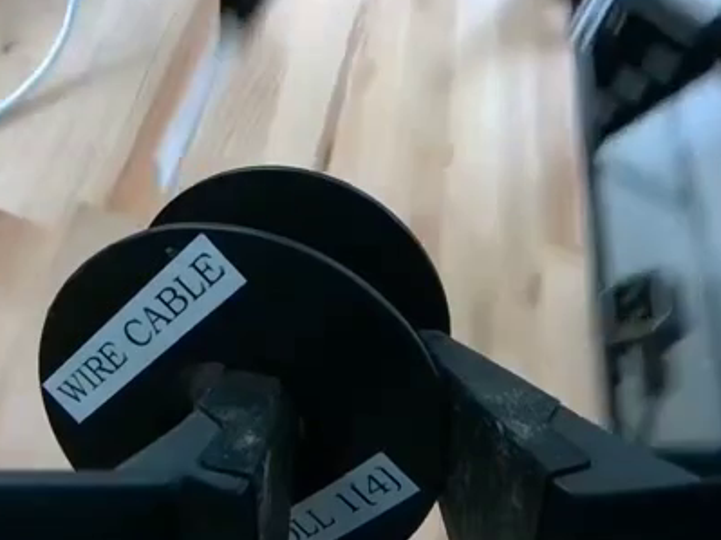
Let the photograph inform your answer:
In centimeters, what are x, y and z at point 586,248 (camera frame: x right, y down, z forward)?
(17.9, -1.8, 48.9)

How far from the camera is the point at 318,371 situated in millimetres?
87

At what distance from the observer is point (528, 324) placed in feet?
1.379

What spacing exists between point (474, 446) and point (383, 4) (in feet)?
1.546

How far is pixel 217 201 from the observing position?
0.107 m

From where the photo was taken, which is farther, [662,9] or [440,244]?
[662,9]

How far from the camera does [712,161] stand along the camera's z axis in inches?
93.77

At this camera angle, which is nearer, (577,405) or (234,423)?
(234,423)

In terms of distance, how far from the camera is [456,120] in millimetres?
468

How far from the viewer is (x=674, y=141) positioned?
235.3cm

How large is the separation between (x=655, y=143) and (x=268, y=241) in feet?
8.158

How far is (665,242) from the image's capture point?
2.031 metres

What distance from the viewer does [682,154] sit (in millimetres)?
2337

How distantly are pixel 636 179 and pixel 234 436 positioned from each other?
2.276 m

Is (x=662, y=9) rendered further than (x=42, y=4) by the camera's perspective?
Yes

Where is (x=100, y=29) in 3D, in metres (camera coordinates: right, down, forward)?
(-0.155, -0.144, 0.330)

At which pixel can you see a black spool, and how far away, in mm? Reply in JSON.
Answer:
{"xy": [257, 324], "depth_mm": 86}

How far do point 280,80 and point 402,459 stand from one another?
34.2cm
